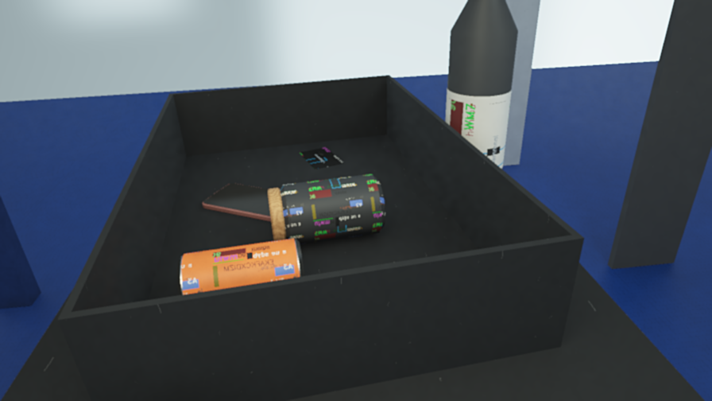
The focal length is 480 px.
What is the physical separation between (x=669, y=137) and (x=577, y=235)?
1671 mm

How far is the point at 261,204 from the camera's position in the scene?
0.703m

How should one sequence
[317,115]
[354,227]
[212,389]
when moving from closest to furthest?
[212,389] < [354,227] < [317,115]

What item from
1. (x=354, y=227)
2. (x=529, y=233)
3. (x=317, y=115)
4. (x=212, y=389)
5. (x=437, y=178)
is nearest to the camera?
(x=212, y=389)

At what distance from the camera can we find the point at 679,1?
60.51 inches

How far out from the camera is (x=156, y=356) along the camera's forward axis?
36.2 cm

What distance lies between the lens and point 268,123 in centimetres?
90.7

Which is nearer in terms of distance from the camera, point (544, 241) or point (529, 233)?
point (544, 241)

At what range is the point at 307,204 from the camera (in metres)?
0.576

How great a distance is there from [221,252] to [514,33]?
45.1cm

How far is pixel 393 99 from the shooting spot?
0.886m

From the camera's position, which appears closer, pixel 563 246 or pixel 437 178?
pixel 563 246

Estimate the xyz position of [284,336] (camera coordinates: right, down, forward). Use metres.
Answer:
(-0.056, 0.107, 0.379)

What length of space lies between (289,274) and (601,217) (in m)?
2.293

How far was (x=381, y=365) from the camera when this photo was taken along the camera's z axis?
416mm

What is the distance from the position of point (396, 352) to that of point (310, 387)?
0.078 meters

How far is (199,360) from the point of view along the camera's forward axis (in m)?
0.372

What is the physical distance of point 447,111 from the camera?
69.2cm

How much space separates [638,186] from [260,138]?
155.4 centimetres

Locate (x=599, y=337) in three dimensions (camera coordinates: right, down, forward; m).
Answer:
(0.232, 0.131, 0.462)

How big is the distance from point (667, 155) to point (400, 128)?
141.2 cm

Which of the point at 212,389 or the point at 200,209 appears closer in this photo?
the point at 212,389

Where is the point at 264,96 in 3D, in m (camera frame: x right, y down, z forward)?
(-0.167, -0.189, 0.883)
